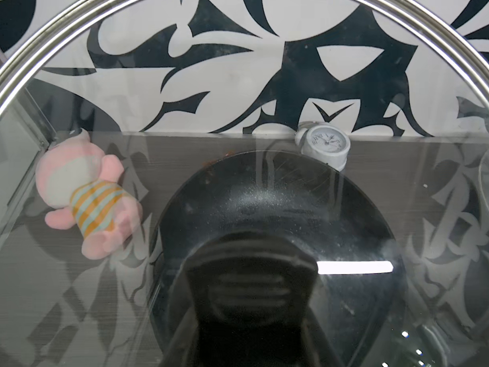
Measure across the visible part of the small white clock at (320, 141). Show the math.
Physical size ≈ 10.6 cm
Edge pixels: (298, 130), (347, 154)
Apparent size = √((347 - 298)² + (154 - 130)²) = 55 px
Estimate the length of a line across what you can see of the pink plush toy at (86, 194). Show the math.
Physical size ≈ 17.7 cm
Edge pixels: (42, 157), (132, 232)
Apparent size = √((132 - 42)² + (232 - 157)²) = 117 px
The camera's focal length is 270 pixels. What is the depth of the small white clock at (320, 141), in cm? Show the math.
Distance from the camera = focal length · physical size / apparent size = 270 · 10.6 / 55 = 52.0 cm
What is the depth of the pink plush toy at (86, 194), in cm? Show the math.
Distance from the camera = focal length · physical size / apparent size = 270 · 17.7 / 117 = 40.8 cm
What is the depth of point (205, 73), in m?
0.484
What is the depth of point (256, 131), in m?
0.586
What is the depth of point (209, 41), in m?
0.443
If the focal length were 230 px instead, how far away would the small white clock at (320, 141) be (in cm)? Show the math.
Distance from the camera = focal length · physical size / apparent size = 230 · 10.6 / 55 = 44.3 cm
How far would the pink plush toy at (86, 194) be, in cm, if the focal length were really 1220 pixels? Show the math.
Distance from the camera = focal length · physical size / apparent size = 1220 · 17.7 / 117 = 184.6 cm
